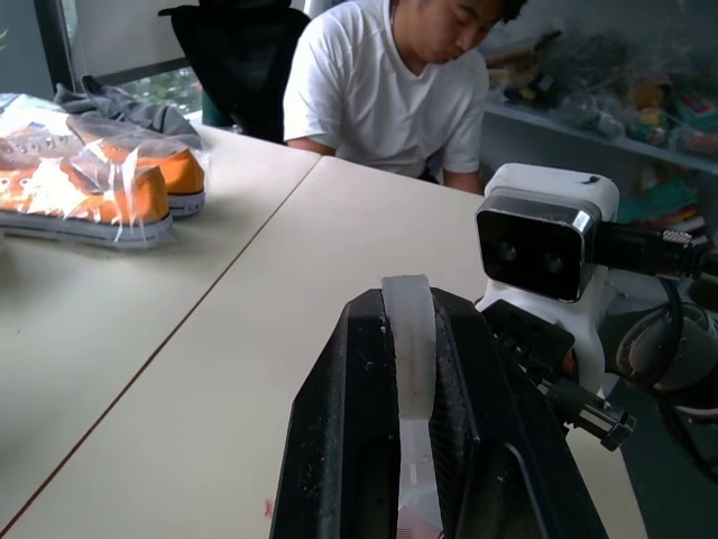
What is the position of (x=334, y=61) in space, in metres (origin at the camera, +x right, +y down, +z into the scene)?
(-0.041, -0.414, 0.863)

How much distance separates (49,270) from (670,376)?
19.43 inches

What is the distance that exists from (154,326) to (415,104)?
0.765m

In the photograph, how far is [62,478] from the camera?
0.862ft

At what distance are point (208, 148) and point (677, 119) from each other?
1467mm

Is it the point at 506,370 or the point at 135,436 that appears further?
the point at 135,436

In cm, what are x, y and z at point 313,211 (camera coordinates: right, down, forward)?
(-5.5, -7.9, 57.9)

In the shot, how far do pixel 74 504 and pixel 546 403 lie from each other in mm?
291

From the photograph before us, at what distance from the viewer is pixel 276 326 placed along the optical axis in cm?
39.8

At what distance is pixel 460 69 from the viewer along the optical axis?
0.958m

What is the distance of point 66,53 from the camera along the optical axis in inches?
34.72

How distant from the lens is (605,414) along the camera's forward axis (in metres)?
0.153

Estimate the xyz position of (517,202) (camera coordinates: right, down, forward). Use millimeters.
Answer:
(61, -26, 166)

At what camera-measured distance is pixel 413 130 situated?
0.981 meters

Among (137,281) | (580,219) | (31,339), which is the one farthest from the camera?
(137,281)

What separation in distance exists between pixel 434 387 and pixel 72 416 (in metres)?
0.304

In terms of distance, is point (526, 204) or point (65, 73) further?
point (65, 73)

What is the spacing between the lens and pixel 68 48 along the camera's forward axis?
0.888 metres

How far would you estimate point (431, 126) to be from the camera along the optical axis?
39.39 inches

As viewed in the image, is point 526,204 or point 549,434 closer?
point 549,434

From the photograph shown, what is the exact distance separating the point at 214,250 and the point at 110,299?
0.380 ft

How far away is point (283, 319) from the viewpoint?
0.408 meters

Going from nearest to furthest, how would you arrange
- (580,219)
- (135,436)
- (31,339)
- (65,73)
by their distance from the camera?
1. (580,219)
2. (135,436)
3. (31,339)
4. (65,73)
